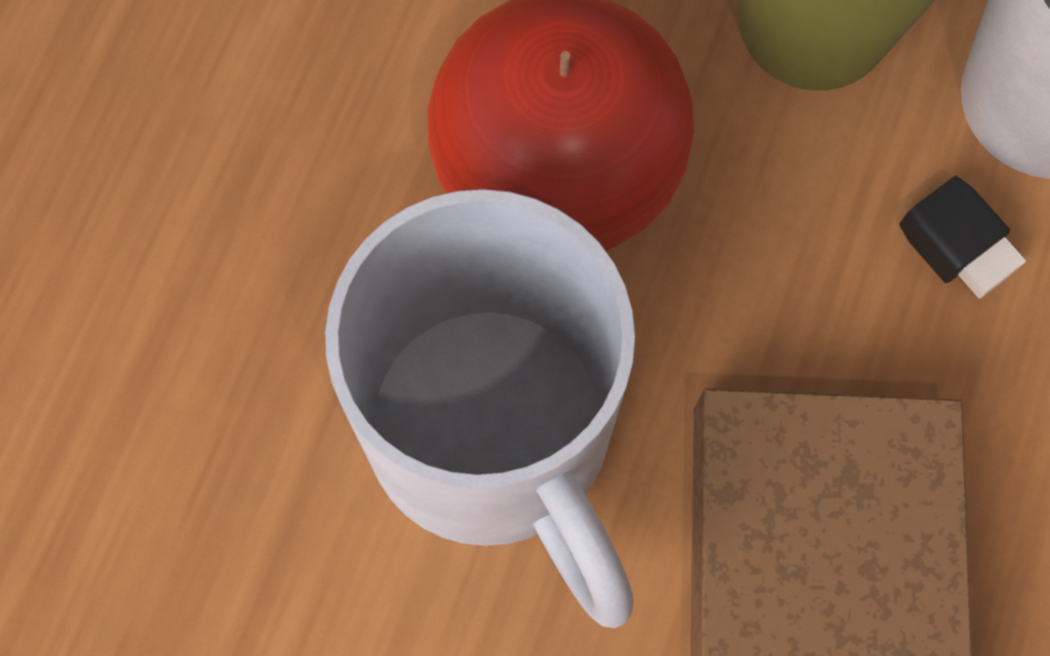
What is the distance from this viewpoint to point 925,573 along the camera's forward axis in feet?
1.347

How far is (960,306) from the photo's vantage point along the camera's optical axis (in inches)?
18.16

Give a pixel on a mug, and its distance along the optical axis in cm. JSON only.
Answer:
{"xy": [490, 376], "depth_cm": 45.0}

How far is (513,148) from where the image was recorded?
404mm

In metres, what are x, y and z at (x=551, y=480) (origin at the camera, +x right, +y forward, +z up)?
(0.006, 0.359, -0.036)

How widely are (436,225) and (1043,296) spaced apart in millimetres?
203

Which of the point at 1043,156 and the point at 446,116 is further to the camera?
the point at 1043,156

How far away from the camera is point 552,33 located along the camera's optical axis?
40.8cm

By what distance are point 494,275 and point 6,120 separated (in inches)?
6.84

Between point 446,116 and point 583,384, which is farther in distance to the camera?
point 583,384

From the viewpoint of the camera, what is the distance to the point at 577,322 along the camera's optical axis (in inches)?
16.60

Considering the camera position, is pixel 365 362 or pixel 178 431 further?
pixel 178 431

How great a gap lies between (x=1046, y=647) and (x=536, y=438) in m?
0.159

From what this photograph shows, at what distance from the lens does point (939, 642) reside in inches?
15.96

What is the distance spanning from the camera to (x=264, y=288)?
0.461 meters

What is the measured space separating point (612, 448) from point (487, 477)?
0.109m

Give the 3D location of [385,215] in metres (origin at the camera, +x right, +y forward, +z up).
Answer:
(-0.044, 0.468, 0.035)

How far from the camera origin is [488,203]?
1.197 feet
